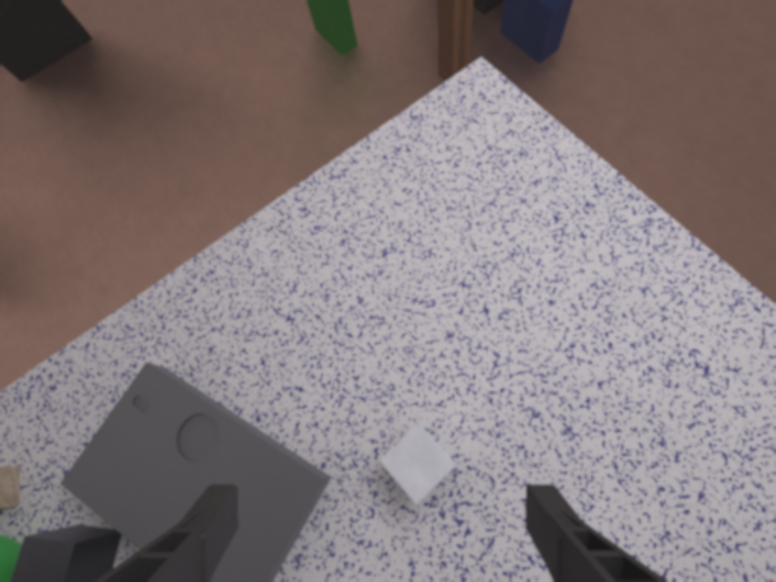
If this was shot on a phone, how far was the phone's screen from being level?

around 20°

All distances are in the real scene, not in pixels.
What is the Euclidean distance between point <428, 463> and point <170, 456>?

around 229 mm

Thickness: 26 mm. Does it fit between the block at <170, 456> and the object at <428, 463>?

yes

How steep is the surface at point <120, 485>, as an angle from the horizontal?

around 0°

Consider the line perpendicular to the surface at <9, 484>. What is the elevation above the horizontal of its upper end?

around 0°

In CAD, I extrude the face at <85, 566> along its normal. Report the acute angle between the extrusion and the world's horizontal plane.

around 0°

